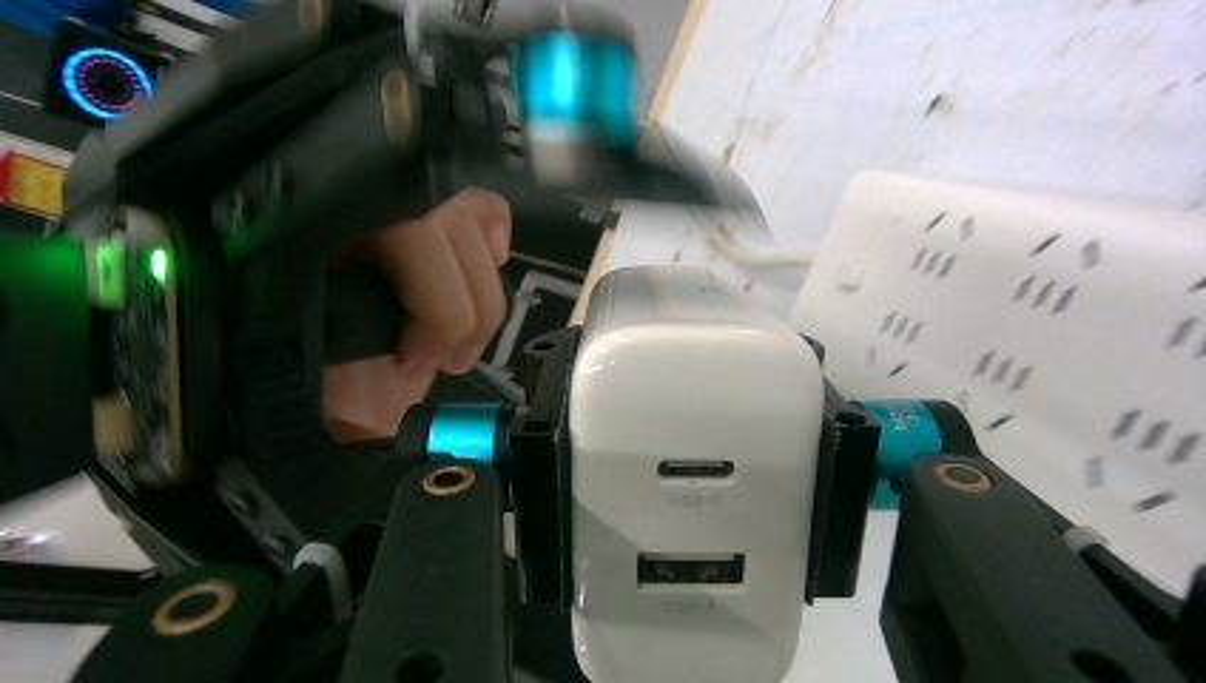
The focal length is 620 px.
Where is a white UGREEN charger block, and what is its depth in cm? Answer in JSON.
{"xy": [698, 385], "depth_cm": 7.2}
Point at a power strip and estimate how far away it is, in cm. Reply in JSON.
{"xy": [1008, 303], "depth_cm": 18.9}
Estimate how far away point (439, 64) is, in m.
0.096
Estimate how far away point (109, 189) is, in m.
0.111
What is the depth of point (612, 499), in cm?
7.5
